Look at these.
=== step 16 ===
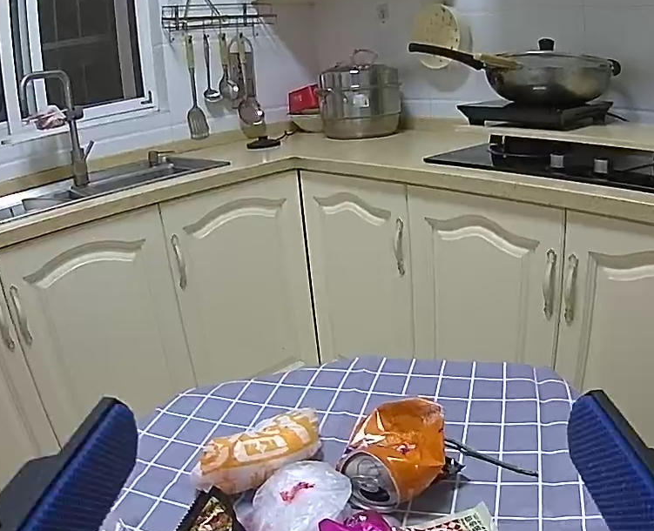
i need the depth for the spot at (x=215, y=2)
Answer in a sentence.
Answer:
The spot at (x=215, y=2) lies at roughly 1.84 m from the camera.
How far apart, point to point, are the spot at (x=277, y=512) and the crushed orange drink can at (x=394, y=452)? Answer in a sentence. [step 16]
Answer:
Taking depth into account, the spot at (x=277, y=512) and the crushed orange drink can at (x=394, y=452) are 0.10 m apart.
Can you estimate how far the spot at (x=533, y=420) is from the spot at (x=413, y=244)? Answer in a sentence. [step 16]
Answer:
The vector from the spot at (x=413, y=244) to the spot at (x=533, y=420) has a length of 0.84 m.
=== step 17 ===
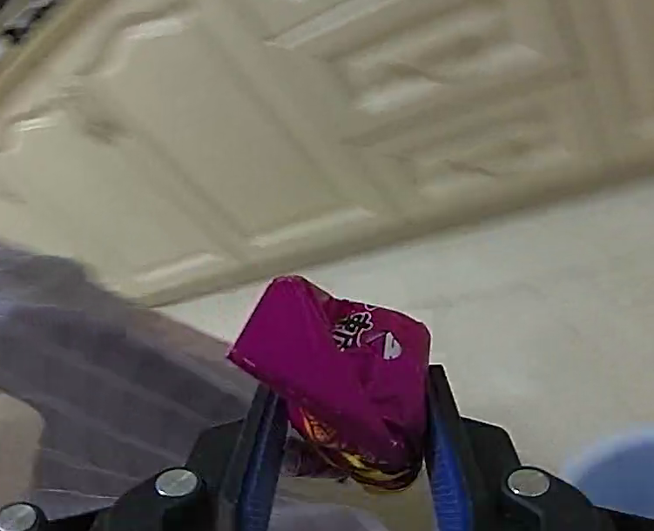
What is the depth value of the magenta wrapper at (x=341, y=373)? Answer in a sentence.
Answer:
The magenta wrapper at (x=341, y=373) appears at a camera distance of 0.10 m.
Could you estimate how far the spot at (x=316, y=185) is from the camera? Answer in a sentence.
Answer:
By my estimate, the spot at (x=316, y=185) is 1.01 m from the camera.
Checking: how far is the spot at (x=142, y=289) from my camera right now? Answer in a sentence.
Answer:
Relative to the camera, the spot at (x=142, y=289) sits at a depth of 1.46 m.
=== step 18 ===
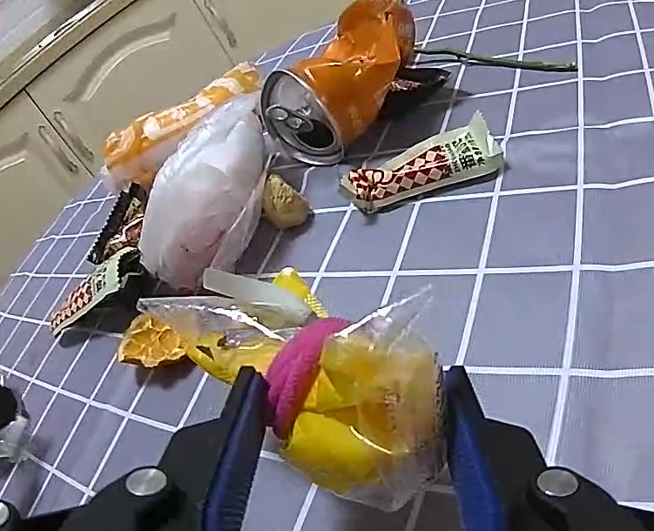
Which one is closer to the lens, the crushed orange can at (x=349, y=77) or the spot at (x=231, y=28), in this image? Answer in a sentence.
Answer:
Checking the crushed orange can at (x=349, y=77) against the spot at (x=231, y=28), the one with less depth is the crushed orange can at (x=349, y=77).
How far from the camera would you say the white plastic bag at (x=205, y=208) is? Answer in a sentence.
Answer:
In this image, the depth of the white plastic bag at (x=205, y=208) is roughly 0.22 m.
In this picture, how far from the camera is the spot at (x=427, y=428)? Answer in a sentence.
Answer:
In this image, the depth of the spot at (x=427, y=428) is roughly 0.11 m.
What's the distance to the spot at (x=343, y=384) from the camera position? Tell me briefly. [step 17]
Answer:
The spot at (x=343, y=384) is at a depth of 0.10 m.
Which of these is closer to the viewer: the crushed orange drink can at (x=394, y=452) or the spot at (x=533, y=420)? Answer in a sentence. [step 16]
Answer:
Looking at the crushed orange drink can at (x=394, y=452) and the spot at (x=533, y=420), what sits nearer the lens is the crushed orange drink can at (x=394, y=452).
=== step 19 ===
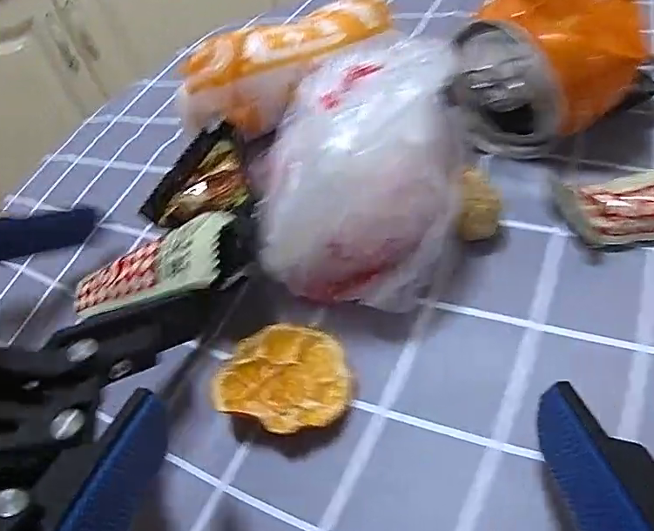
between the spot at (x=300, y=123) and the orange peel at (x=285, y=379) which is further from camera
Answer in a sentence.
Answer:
Of the spot at (x=300, y=123) and the orange peel at (x=285, y=379), the one farther from the camera is the spot at (x=300, y=123).
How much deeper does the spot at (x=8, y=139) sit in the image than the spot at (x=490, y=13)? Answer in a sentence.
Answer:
The distance from the camera to the spot at (x=8, y=139) exceeds that to the spot at (x=490, y=13) by 0.76 m.
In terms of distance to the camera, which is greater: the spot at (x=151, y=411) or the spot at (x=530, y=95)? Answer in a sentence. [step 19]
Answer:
Between the spot at (x=151, y=411) and the spot at (x=530, y=95), the more distant from the lens is the spot at (x=530, y=95).
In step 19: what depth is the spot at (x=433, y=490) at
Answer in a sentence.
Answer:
The z-distance from the camera to the spot at (x=433, y=490) is 0.13 m.
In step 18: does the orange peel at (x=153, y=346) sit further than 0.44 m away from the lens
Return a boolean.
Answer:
False
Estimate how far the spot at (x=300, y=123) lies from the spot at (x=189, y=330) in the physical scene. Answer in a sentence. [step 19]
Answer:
The Euclidean distance from the spot at (x=189, y=330) to the spot at (x=300, y=123) measures 0.08 m.
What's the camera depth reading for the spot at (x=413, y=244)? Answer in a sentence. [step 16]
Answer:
The photo places the spot at (x=413, y=244) at a depth of 1.27 m.
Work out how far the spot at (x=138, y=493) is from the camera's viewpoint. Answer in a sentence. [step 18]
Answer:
The distance from the camera to the spot at (x=138, y=493) is 0.08 m.
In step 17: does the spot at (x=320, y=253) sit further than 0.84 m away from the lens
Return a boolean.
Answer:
True
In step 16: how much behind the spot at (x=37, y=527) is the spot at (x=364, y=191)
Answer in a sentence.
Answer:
Relative to the spot at (x=37, y=527), the spot at (x=364, y=191) is further back by 1.28 m.
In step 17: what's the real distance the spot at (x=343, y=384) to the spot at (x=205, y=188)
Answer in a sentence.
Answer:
The real-world distance between the spot at (x=343, y=384) and the spot at (x=205, y=188) is approximately 1.01 m.
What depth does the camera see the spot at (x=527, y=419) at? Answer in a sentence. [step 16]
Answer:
The distance between the lens and the spot at (x=527, y=419) is 0.46 m.
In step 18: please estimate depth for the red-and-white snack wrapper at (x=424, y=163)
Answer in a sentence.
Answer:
The photo places the red-and-white snack wrapper at (x=424, y=163) at a depth of 0.22 m.
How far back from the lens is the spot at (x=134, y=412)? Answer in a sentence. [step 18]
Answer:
The z-distance from the camera to the spot at (x=134, y=412) is 0.22 m.
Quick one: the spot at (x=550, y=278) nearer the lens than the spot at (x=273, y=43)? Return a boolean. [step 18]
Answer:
True
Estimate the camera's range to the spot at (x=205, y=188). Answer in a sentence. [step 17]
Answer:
The spot at (x=205, y=188) lies at roughly 1.07 m from the camera.
